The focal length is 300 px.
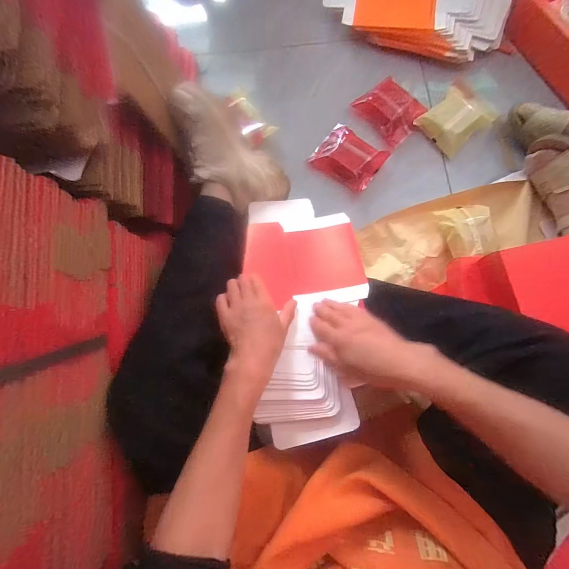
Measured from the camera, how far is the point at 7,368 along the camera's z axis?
0.241 meters

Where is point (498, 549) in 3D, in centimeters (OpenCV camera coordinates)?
(21.9, 27.1, 31.3)

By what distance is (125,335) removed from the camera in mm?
385

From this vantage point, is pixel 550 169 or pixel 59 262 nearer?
pixel 59 262

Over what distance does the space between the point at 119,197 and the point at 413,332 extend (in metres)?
0.427

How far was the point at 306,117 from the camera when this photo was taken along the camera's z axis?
65.1 centimetres

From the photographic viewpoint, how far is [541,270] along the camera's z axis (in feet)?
1.225

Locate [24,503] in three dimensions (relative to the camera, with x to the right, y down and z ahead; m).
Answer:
(-0.208, 0.175, 0.243)

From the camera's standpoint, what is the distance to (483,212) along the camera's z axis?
1.775 ft

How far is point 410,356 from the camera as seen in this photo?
30.6cm

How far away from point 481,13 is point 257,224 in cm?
65.7

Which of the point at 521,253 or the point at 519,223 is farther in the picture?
the point at 519,223

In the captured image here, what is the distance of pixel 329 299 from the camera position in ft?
1.394

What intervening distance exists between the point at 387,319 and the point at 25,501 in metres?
0.407

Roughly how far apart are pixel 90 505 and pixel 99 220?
31.1 cm

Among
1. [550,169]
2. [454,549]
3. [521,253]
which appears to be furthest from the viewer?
[550,169]

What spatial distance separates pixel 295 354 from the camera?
15.73 inches

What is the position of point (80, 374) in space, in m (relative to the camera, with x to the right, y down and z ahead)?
(-0.209, 0.092, 0.313)

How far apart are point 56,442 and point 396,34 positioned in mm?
877

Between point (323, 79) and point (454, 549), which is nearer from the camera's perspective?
point (454, 549)

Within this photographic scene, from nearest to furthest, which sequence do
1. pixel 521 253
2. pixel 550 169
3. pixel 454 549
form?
pixel 454 549 → pixel 521 253 → pixel 550 169

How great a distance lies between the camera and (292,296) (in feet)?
1.435

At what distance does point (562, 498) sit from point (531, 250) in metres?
0.262
